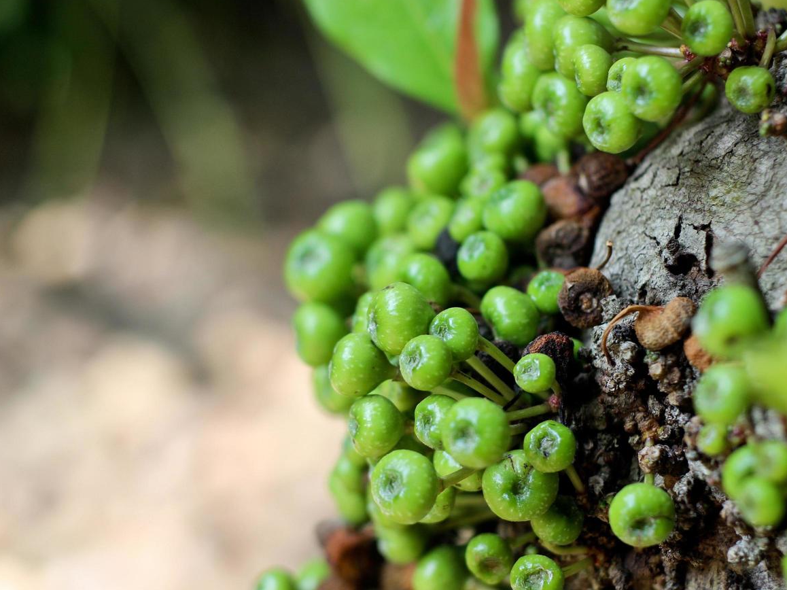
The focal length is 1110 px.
**Question:** how wide would u say the dried brown fig at (656, 323) is
**Answer:** 11 millimeters

**Question:** Tell me how long the dried brown fig at (656, 323) is, end to end.
**Answer:** 25 millimeters

**Question:** The dried brown fig at (656, 323) — depth?
**Answer:** 276 millimeters

